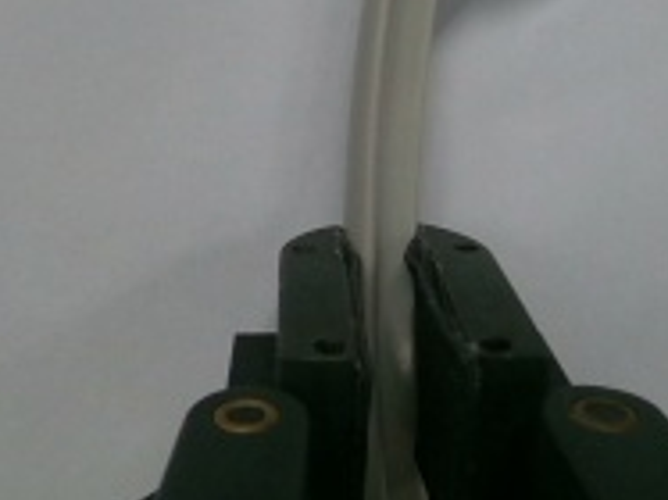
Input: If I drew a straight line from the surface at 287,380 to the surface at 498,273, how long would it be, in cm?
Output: Straight line: 2.7 centimeters.
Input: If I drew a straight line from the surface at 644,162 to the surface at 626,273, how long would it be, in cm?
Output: Straight line: 1.7 centimeters.
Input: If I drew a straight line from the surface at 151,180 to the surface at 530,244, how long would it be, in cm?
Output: Straight line: 5.6 centimeters.
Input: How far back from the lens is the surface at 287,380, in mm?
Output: It's roughly 76 millimeters from the lens.
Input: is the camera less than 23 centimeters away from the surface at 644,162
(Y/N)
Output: Y
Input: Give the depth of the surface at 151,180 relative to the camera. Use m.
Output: 0.112 meters.
